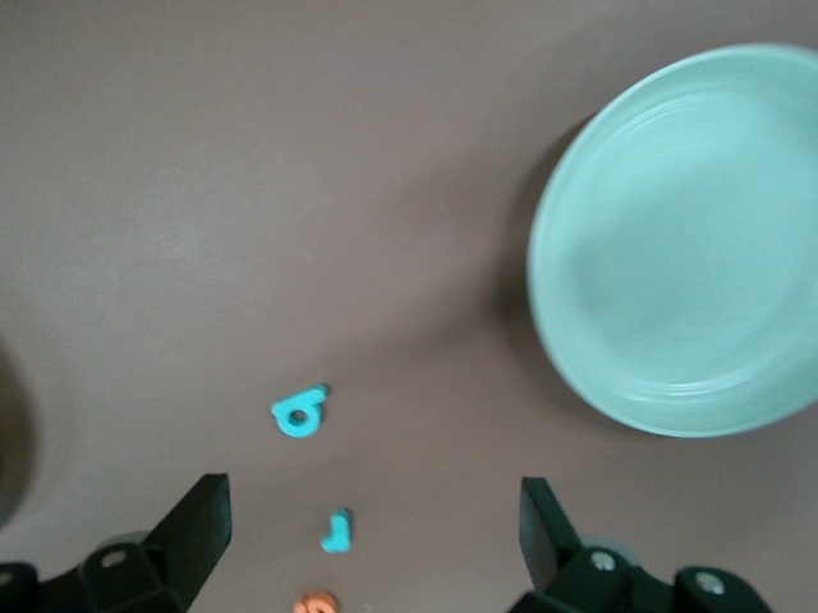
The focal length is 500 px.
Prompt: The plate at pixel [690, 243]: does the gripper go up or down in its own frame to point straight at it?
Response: Up.

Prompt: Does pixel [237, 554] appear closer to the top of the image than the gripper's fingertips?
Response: No.

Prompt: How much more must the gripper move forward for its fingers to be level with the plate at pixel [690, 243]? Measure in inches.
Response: 4.5 in.

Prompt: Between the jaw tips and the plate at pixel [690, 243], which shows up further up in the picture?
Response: The plate at pixel [690, 243].

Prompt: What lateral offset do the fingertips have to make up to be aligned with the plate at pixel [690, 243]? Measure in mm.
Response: Right 165 mm.

